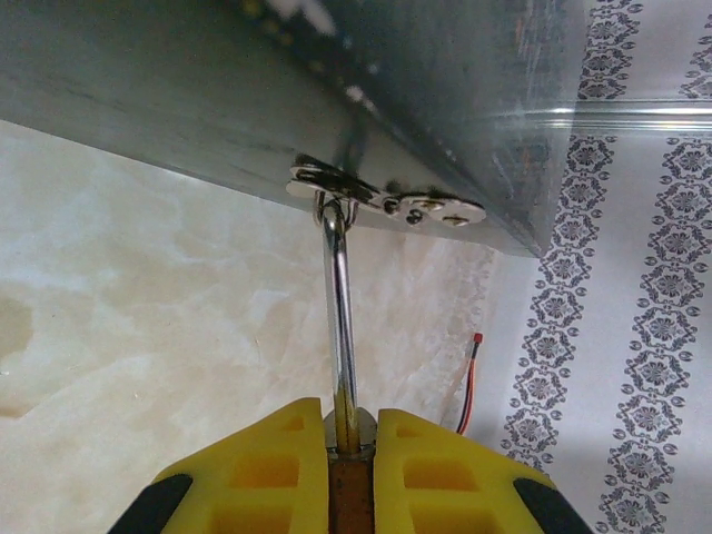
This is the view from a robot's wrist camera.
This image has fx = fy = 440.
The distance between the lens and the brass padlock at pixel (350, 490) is 74 mm.
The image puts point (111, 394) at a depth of 113 mm.
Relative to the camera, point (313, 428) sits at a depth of 80 mm.
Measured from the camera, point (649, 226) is 611 mm away.
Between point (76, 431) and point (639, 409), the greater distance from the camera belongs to point (639, 409).
